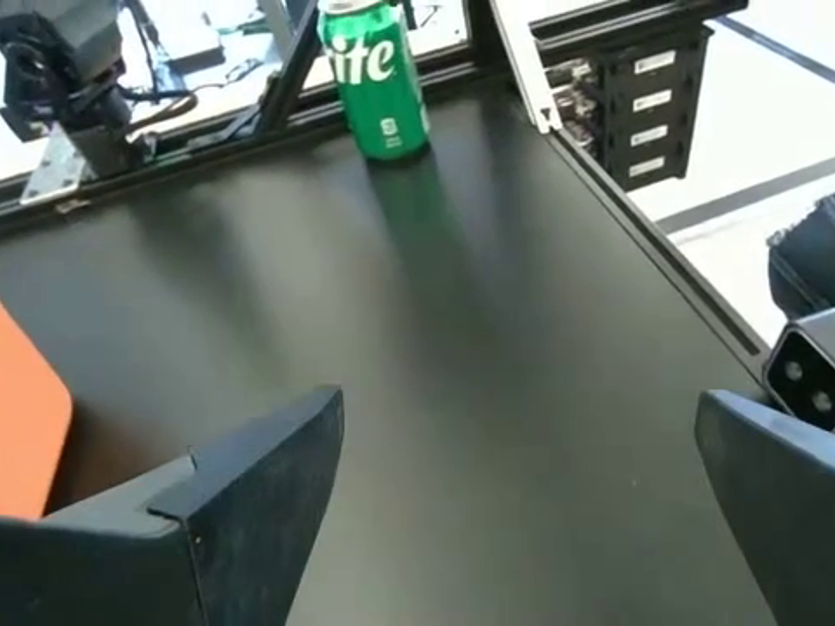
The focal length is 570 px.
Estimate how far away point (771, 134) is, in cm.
171.9
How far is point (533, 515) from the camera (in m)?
0.261
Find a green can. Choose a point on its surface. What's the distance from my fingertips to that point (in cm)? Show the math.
Where the fingertips would meet: at (523, 415), depth ~ 11.0 cm
Green can: at (364, 35), depth ~ 40.5 cm
Forward = object depth - fingertip depth = 40.5 - 11.0 = 29.5 cm
Right of the fingertips ~ -8.7 cm
Down from the fingertips ~ -22.2 cm
Straight-line distance = sqrt(forward**2 + right**2 + down**2) = sqrt(29.5**2 + (-8.7)**2 + (-22.2)**2) = 37.9 cm
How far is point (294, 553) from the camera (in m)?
0.085
